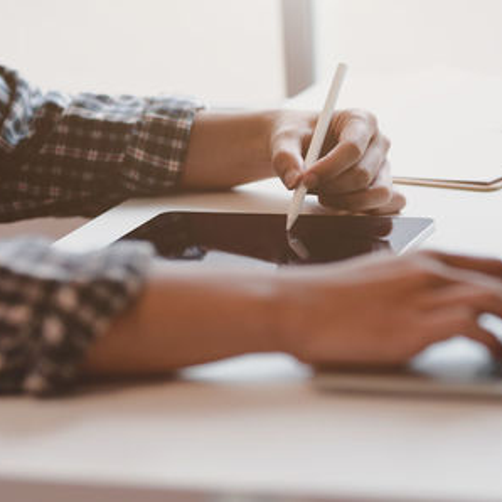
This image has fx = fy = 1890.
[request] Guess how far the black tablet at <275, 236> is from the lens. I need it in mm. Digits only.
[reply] 1502
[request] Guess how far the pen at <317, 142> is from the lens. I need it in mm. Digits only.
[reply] 1580
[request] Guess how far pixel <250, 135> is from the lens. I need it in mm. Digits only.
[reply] 1703
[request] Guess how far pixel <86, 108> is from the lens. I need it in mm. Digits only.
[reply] 1777
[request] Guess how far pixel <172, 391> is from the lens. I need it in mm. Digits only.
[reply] 1180
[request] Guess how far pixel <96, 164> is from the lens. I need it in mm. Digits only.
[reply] 1724
